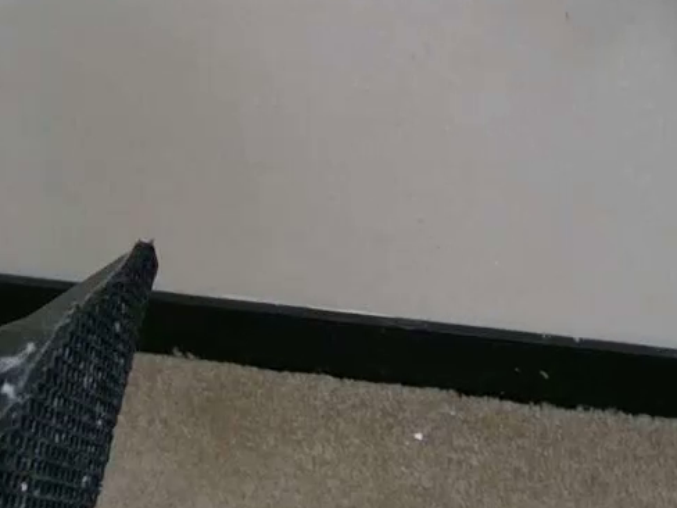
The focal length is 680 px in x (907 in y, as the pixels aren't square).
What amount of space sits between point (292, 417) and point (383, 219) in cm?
15.6

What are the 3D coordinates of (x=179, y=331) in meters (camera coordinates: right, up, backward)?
(-0.149, -0.054, -0.652)

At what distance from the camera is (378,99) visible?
1.769 ft

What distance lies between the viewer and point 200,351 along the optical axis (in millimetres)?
658

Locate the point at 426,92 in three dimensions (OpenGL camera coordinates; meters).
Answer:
(0.070, 0.096, -0.531)

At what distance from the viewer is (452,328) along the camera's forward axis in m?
0.610

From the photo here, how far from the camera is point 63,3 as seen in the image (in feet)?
1.808

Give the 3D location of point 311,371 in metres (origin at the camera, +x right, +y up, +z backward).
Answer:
(-0.024, -0.082, -0.644)

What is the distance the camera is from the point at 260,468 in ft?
1.886

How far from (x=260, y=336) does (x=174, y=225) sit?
0.360 feet

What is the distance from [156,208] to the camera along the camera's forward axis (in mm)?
613

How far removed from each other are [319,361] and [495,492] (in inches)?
7.19

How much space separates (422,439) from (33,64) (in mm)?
408

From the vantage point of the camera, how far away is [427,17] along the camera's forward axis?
50.7 cm

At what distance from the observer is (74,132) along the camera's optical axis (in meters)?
0.596

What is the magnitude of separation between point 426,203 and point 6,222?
15.45 inches

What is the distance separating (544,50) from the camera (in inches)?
19.76

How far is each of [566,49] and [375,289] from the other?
226 millimetres
